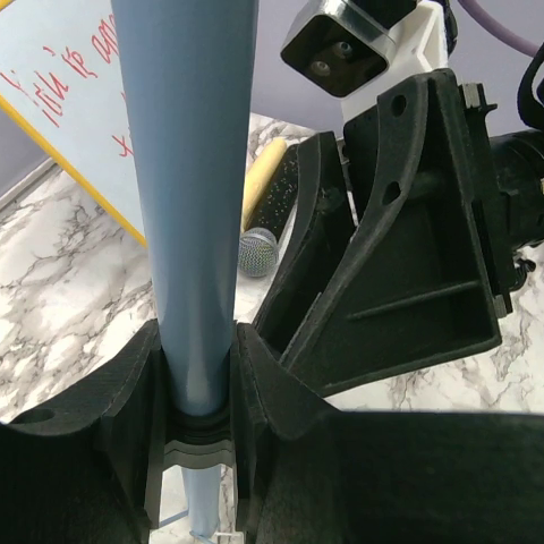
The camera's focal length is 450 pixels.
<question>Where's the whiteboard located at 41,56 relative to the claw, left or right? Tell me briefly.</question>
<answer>Looks like left.</answer>
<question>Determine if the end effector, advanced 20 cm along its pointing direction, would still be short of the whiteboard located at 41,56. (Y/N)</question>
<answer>Y</answer>
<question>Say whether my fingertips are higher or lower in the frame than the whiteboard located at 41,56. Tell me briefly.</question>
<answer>The fingertips are lower in the frame.</answer>
